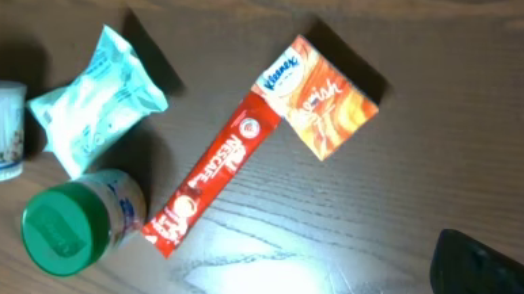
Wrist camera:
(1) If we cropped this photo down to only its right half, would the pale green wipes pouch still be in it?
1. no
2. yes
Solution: 1
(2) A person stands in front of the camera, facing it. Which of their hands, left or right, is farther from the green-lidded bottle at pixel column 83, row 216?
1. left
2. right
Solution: 1
